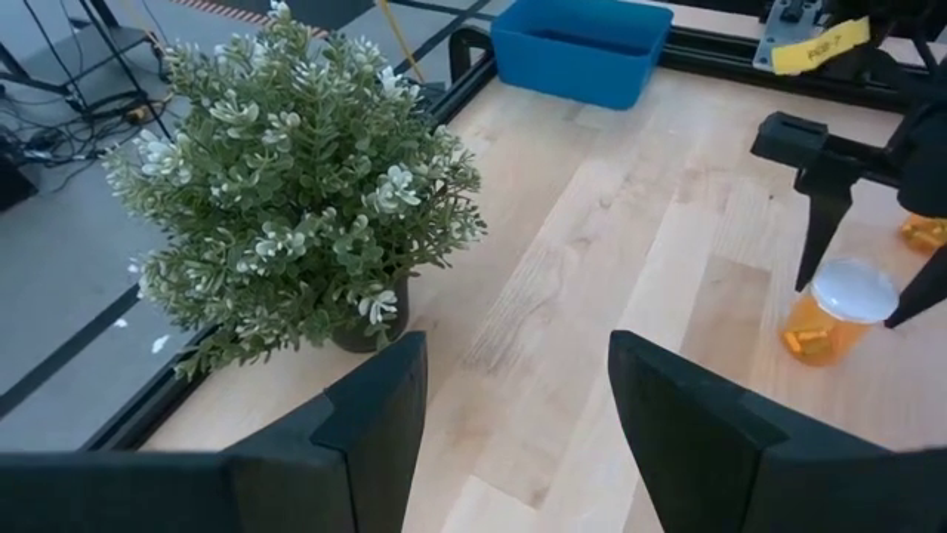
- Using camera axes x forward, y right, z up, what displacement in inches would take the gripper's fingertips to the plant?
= (4.4, -3.6, 2.2)
